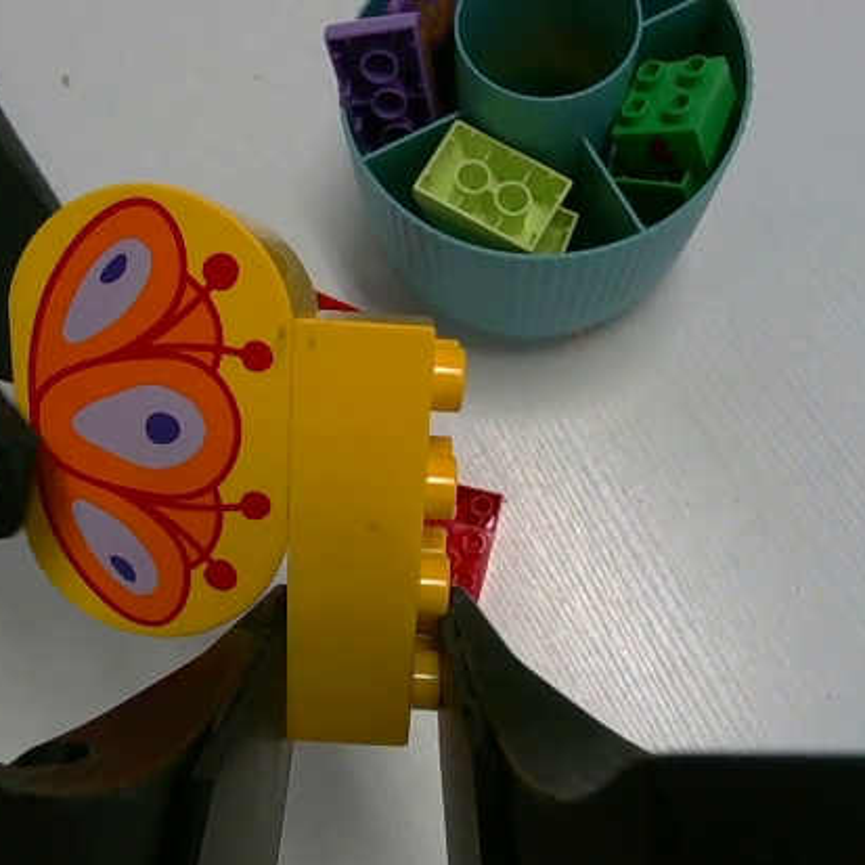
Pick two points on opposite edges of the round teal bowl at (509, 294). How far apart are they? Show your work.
Physical span ≈ 13.0 cm
Edge pixels: (355, 169), (725, 169)
Span in pixels = 725 - 355 = 370 px
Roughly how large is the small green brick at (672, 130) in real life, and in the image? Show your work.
Physical span ≈ 4.0 cm
Edge pixels: (670, 177), (677, 62)
Span in pixels = sqrt((677 - 670)^2 + (177 - 62)^2) = 115 px
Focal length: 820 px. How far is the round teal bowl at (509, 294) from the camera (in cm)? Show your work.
Depth = focal length * physical span / span in pixels = 820 * 13.0 / 370 = 28.8 cm
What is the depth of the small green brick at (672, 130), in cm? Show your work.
Depth = focal length * physical span / span in pixels = 820 * 4.0 / 115 = 28.5 cm
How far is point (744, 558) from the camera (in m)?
0.348
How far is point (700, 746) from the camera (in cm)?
33.4
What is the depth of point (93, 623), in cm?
36.4
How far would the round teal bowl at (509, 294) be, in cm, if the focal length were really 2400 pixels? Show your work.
Depth = focal length * physical span / span in pixels = 2400 * 13.0 / 370 = 84.3 cm
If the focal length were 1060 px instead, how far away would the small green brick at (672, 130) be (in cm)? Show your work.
Depth = focal length * physical span / span in pixels = 1060 * 4.0 / 115 = 36.9 cm
